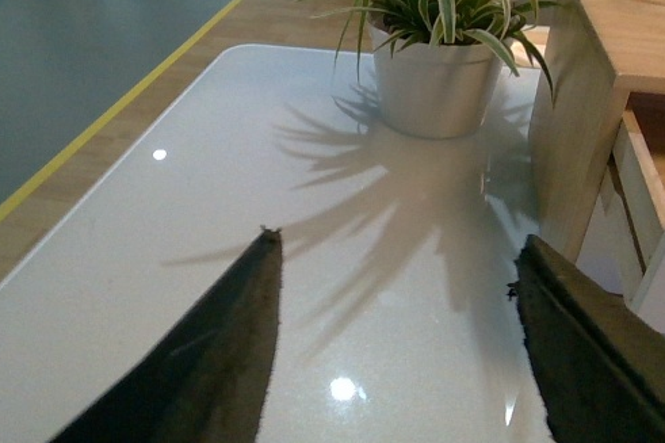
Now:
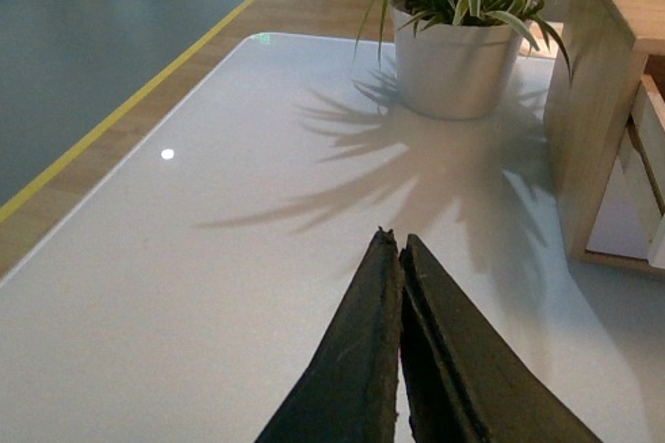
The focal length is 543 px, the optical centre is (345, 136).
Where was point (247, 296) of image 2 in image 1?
hidden
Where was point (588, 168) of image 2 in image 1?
[570, 203]
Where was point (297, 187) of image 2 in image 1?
[271, 217]
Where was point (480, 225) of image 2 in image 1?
[460, 256]
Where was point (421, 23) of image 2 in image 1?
[399, 43]
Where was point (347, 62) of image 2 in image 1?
[328, 76]
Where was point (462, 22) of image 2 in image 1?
[439, 43]
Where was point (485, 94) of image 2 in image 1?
[468, 112]
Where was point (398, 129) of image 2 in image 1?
[378, 150]
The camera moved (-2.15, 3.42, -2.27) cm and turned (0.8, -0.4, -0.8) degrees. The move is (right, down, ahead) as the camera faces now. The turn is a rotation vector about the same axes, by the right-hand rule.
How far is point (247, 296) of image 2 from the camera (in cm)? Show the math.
In image 1: hidden, so can't triangulate
Estimated depth ≈ 44.5 cm
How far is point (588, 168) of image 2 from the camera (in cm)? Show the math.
In image 1: (570, 203)
Lens distortion: small
With the camera's turn undone = (570, 203) rotated by (-0.8, 0.4, 0.8) degrees = (574, 214)
Shift in y = 214 - 168 = 46 px
Pixels from centre = 214 - 136 = 78 px
Depth = (focal length * move down - pixels from centre * move ahead) / shift = (543 * 3.42 - 78 * (-2.27)) / 46 = (1857.06 - (-177.06)) / 46 = 2034.12 / 46 = 44.2 cm
